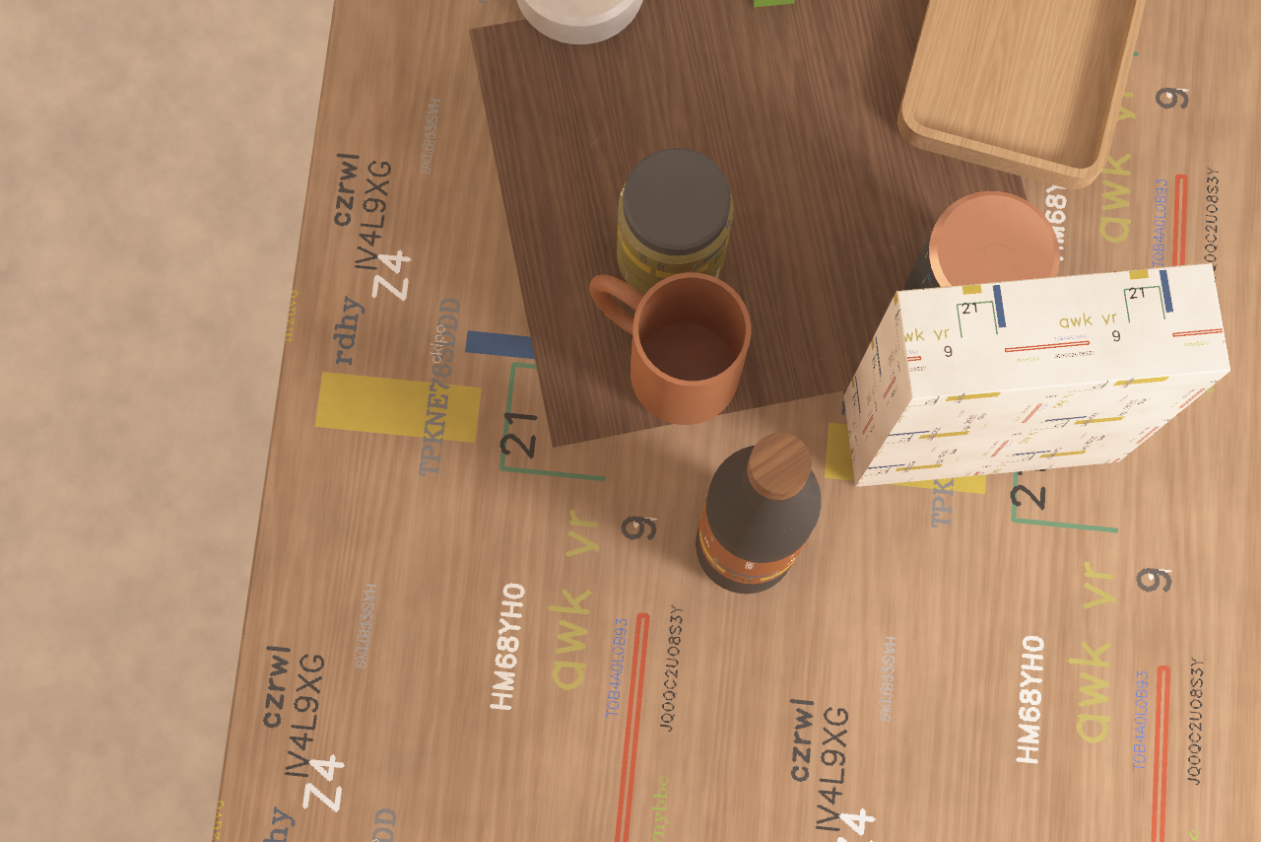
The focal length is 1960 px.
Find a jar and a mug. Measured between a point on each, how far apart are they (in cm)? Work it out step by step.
Jar: pixel (673, 218), depth ≈ 110.8 cm
Mug: pixel (681, 342), depth ≈ 119.7 cm
Gap across the image ≈ 6.7 cm
Depth gap = 119.7 - 110.8 = 8.9 cm
Straight-line distance = √(gap across the image² + depth gap²) = √(6.7² + 8.9²) = 11.1 cm
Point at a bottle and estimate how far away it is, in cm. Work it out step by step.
Position in the image: (758, 514)
Edges: (710, 483), (806, 540)
Size in pixels = √((806 - 710)² + (540 - 483)²) = 112 px
Actual size ≈ 5.9 cm
Distance from the camera = focal length × actual size / size in pixels = 1960 × 5.9 / 112 = 103.2 cm
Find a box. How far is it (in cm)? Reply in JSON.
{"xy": [1031, 373], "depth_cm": 97.5}
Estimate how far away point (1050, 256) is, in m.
1.102
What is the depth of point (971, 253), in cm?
110.2
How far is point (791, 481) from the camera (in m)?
0.947
